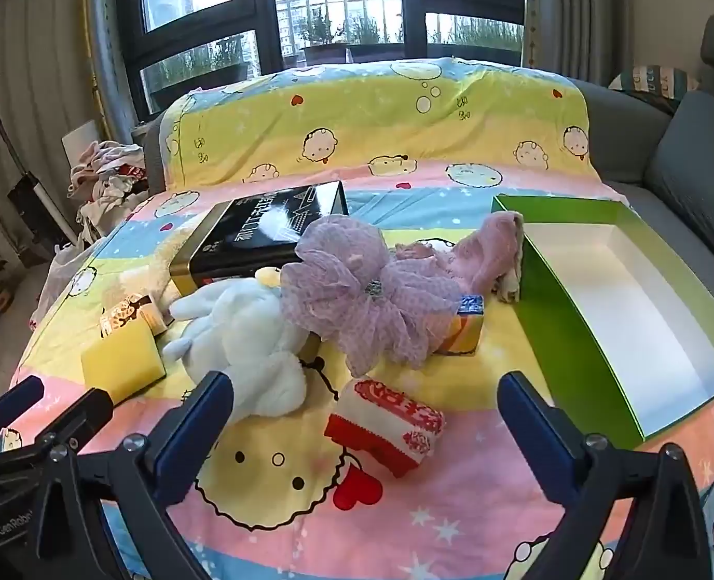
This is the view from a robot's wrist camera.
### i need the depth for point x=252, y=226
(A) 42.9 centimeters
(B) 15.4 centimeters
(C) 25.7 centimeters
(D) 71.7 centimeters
(C) 25.7 centimeters

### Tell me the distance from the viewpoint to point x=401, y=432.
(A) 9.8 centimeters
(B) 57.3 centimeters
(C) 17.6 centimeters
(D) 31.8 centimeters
(C) 17.6 centimeters

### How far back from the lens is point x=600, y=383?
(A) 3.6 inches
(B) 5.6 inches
(B) 5.6 inches

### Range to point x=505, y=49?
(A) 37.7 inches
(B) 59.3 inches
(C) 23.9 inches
(A) 37.7 inches

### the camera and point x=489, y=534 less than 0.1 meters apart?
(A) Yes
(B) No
(B) No

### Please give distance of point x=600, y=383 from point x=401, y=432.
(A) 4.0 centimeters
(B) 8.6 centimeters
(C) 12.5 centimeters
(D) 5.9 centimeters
(C) 12.5 centimeters

